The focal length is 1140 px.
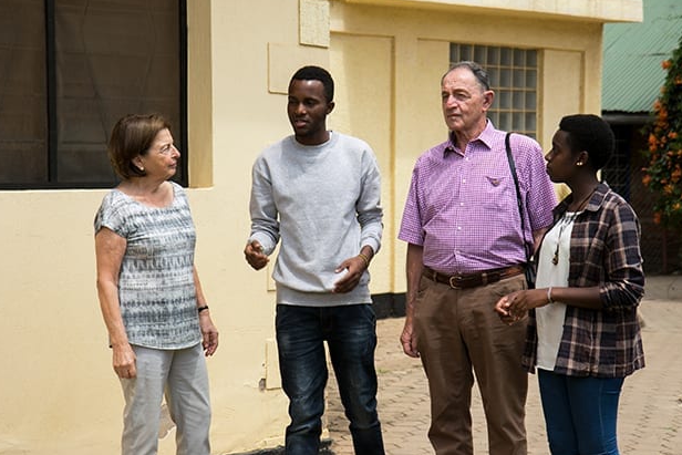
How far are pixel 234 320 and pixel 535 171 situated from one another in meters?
2.13

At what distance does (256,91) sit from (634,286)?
2.81 meters

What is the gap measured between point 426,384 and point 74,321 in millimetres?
4125

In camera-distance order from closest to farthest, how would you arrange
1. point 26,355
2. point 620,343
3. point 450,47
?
point 620,343, point 26,355, point 450,47

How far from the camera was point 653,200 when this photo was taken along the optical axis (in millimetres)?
18723

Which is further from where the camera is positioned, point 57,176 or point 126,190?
point 57,176

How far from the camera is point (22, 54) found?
20.2 ft

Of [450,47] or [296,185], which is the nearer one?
[296,185]

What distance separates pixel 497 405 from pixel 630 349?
818mm

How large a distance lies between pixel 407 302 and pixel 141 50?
233 cm

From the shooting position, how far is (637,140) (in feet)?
61.5

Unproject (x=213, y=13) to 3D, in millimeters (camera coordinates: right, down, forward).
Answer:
(-713, -1192, 6359)

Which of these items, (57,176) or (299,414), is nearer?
(299,414)

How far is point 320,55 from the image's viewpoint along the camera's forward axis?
266 inches

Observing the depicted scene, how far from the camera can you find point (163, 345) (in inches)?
189

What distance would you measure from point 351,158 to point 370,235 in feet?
1.18

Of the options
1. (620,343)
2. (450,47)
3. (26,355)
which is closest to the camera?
(620,343)

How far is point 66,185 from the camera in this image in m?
6.28

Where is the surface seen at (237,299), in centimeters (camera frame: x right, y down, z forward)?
(-59, 41, 647)

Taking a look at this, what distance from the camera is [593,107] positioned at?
616 inches

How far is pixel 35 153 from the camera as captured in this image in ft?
20.4

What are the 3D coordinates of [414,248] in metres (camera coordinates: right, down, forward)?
(0.35, 0.10, 5.43)

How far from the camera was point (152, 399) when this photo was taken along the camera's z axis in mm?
4790
